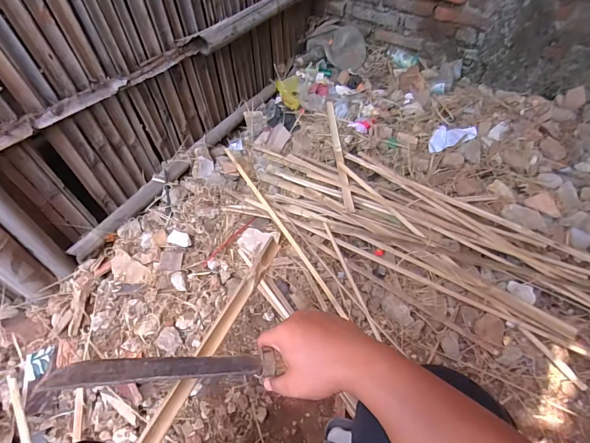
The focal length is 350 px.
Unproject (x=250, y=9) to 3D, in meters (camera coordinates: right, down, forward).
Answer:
(-0.148, -0.704, 1.167)

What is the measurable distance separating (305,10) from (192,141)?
2.706ft

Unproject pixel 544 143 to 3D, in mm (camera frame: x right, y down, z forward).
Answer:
(837, -262, 1181)

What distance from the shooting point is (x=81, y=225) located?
90.3 centimetres

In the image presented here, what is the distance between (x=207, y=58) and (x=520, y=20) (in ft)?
3.637

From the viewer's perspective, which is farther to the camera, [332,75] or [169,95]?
[332,75]

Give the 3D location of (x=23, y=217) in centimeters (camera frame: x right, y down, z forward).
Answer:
(-59.1, -0.9, 75.9)

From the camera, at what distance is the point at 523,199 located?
1051 millimetres

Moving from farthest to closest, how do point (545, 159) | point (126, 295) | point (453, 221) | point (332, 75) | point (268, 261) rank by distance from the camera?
point (332, 75) → point (545, 159) → point (453, 221) → point (126, 295) → point (268, 261)

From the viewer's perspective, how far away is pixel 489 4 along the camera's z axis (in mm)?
1254

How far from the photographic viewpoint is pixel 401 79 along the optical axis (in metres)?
1.421

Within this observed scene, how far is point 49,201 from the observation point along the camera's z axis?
82.9 cm

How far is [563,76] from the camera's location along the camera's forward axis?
1325mm

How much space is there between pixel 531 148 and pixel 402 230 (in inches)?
23.74

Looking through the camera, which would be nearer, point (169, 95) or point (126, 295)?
point (126, 295)

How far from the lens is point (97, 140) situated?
2.915 feet

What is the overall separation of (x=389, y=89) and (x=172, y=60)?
2.735 feet

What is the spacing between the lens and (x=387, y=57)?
149.0 centimetres

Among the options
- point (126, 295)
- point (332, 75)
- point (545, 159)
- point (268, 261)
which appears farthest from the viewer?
point (332, 75)

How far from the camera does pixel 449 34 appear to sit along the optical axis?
4.542 ft

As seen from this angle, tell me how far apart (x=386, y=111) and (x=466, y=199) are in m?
0.491

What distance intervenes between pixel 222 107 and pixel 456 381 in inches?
44.43

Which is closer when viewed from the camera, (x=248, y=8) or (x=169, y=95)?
(x=169, y=95)
